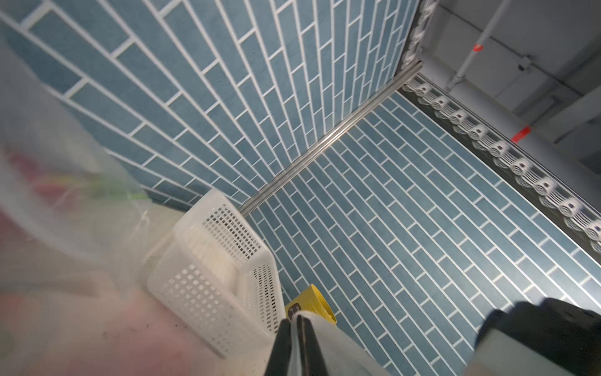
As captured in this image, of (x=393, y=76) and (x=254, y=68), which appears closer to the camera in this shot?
(x=254, y=68)

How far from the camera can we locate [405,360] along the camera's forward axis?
61.9cm

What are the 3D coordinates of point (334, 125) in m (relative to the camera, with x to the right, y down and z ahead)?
(0.153, -0.269, 0.797)

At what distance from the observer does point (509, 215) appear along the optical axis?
64.6 cm

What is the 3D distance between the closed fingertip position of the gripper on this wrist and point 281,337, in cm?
1.8

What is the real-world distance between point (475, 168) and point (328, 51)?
0.603 meters

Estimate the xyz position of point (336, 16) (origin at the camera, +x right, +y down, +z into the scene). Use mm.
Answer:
(92, -371, 450)

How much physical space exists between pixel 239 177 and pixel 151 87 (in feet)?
1.173

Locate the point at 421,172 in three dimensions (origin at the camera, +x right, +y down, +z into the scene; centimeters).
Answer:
(44.4, -9.5, 72.9)

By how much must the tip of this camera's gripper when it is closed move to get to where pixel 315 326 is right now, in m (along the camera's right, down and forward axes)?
(0.012, 0.015, 0.023)

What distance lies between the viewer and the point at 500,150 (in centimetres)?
69.6

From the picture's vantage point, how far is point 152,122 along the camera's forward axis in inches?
14.71

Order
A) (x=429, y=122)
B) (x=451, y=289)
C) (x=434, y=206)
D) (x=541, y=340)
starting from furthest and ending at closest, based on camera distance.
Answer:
(x=429, y=122) → (x=434, y=206) → (x=451, y=289) → (x=541, y=340)

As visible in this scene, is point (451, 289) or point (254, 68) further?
point (451, 289)

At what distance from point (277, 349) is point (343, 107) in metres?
0.784

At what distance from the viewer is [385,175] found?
751mm

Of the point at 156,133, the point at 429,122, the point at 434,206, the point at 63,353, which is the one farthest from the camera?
the point at 429,122

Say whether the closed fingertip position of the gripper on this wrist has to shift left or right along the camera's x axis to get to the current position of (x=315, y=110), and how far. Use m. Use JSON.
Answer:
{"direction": "right", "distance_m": 0.067}

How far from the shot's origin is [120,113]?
0.334m

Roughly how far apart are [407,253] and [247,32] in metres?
0.699

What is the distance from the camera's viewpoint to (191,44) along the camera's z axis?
324mm

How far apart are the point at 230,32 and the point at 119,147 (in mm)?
267

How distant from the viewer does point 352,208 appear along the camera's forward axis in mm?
750

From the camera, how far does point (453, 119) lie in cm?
75.3

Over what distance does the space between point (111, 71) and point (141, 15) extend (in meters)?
0.082

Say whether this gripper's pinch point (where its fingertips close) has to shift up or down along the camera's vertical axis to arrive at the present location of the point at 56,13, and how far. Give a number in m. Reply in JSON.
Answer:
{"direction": "up", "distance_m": 0.241}

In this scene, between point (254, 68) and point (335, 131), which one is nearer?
point (254, 68)
